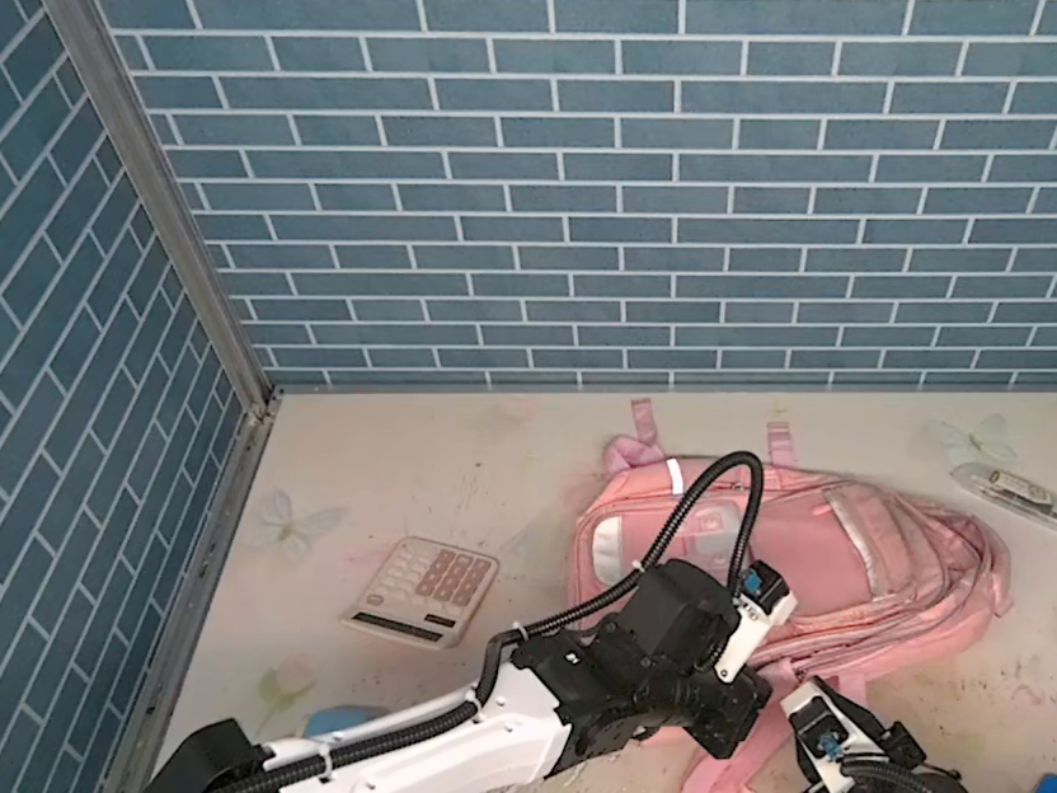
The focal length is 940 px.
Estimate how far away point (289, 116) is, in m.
0.97
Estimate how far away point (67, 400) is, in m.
0.88
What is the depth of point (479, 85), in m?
0.95
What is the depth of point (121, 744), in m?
0.97
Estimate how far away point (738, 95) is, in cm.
95.5
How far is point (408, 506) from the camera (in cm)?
111.6
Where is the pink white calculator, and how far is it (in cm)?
(423, 591), 101.1 cm
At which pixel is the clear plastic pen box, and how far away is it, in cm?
(1025, 497), 111.4 cm
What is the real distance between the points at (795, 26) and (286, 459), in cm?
77.4
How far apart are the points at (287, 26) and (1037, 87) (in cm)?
74.7
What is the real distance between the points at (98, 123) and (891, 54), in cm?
79.6
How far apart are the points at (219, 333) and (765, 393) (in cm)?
70.1
